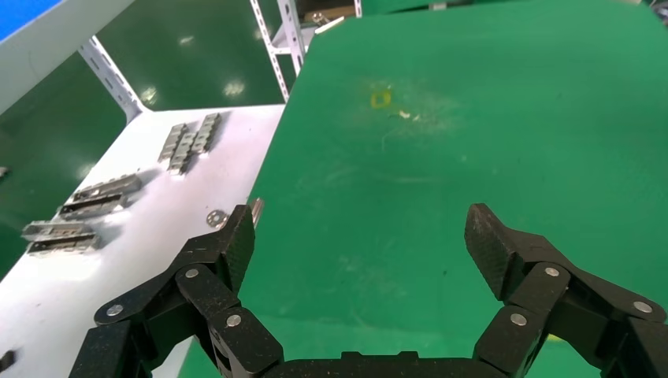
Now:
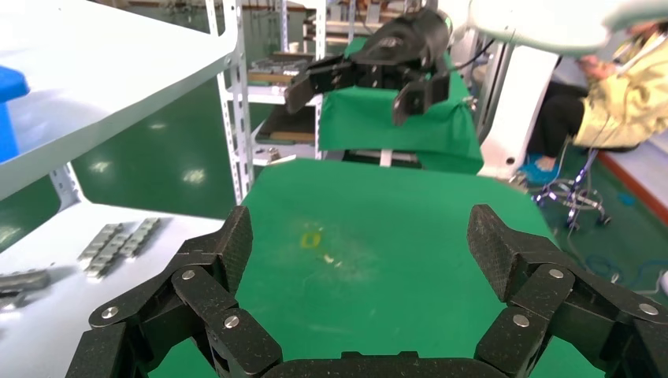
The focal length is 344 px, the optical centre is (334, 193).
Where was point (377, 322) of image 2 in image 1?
[471, 167]
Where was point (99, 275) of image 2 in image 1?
[181, 172]
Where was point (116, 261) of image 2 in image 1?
[191, 158]
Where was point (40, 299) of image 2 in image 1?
[140, 199]
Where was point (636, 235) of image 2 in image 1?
out of view
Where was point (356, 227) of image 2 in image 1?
[429, 78]
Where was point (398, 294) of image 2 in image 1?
[491, 137]
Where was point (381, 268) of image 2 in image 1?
[466, 114]
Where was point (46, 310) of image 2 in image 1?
[147, 206]
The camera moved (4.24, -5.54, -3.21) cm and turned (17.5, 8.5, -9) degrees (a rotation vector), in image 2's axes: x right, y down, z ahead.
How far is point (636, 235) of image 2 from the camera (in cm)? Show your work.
In image 1: out of view, so can't triangulate
Depth ≈ 208.7 cm
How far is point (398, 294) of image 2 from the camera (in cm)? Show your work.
In image 1: (491, 137)
Lens distortion: small
Without the rotation = (491, 137) rotated by (-17.5, -8.5, 9) degrees = (432, 263)
Shift in x = 432 - 398 = 34 px
Pixels from centre = 432 - 334 = 98 px
Depth = (focal length × move right - pixels from centre × move ahead) / shift = (344 × 4.24 - 98 × (-3.21)) / 34 = (1458.56 - (-314.58)) / 34 = 1773.14 / 34 = 52.2 cm
